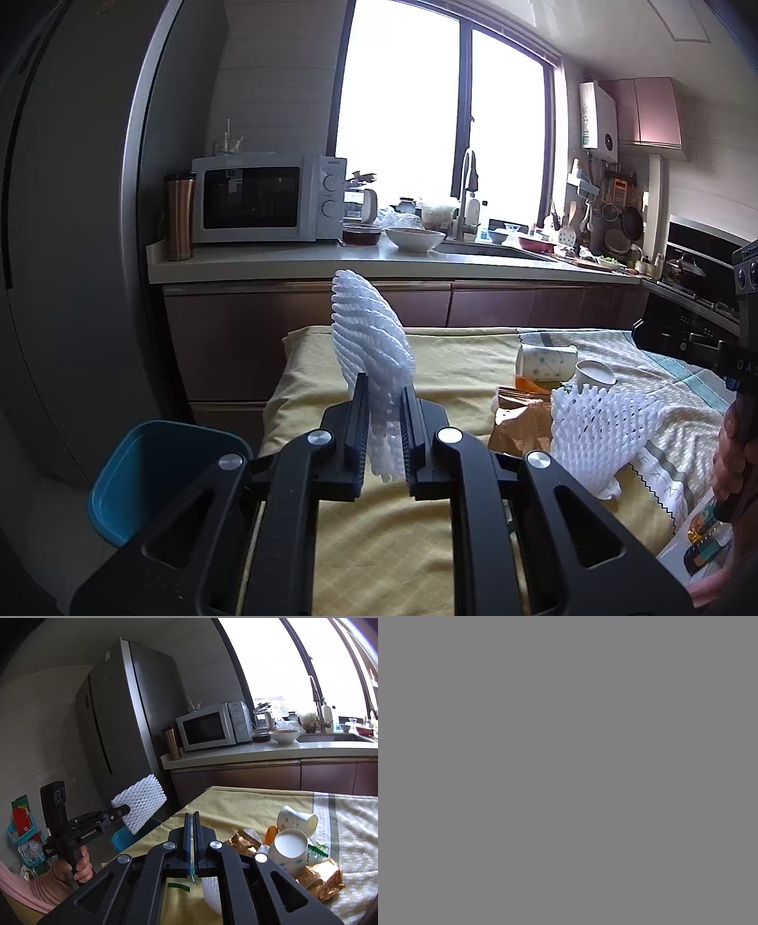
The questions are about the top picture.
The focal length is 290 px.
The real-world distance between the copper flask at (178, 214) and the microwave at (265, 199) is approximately 24.7 cm.
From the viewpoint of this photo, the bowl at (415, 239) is 81.1 cm away.
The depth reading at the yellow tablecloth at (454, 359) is 42.4 cm.
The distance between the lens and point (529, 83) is 127.9 cm.
